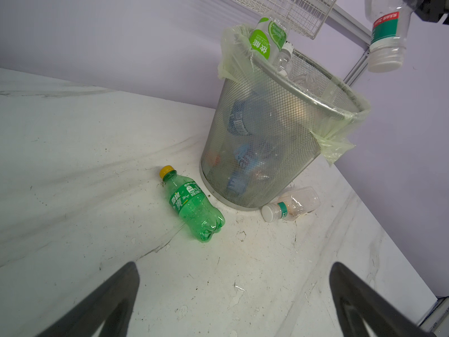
Would it be a mistake to describe the green soda bottle at pixel column 200, row 214 as being to the left of the white-capped bottle at pixel column 295, row 202 in this photo?
No
After turning the image 90 degrees counterclockwise, is the green soda bottle at pixel column 200, row 214 above or below the white-capped bottle at pixel column 295, row 202?
Below
